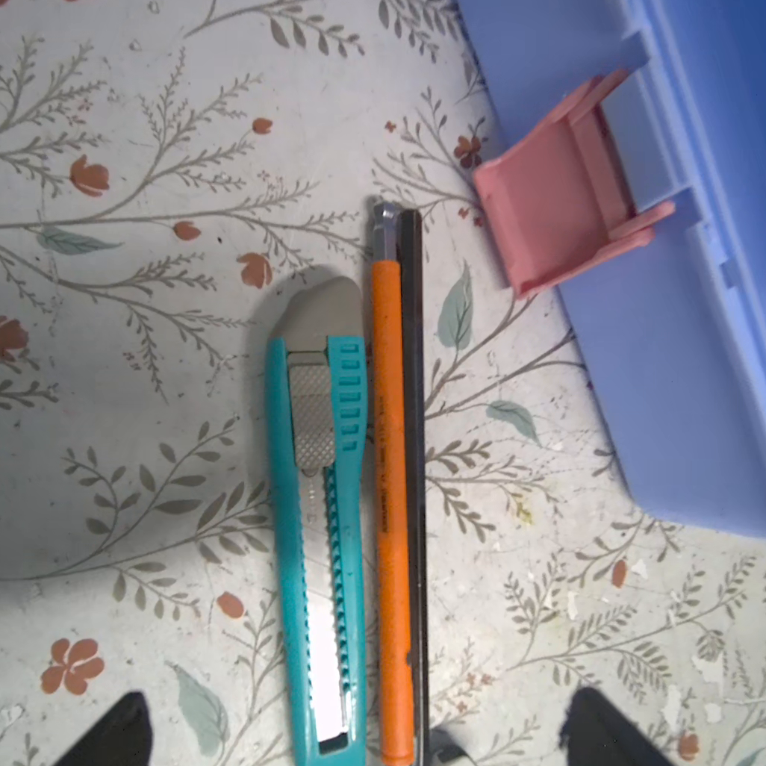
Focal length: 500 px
Q1. From the camera's view, would pushing the pink latch at x=554, y=192 on its left side make it slide toward the teal utility knife at x=315, y=345?
A) yes B) no
A1. B

Q2. Which side of the pink latch at x=554, y=192 is the teal utility knife at x=315, y=345 on, left or right?
A) left B) right
A2. A

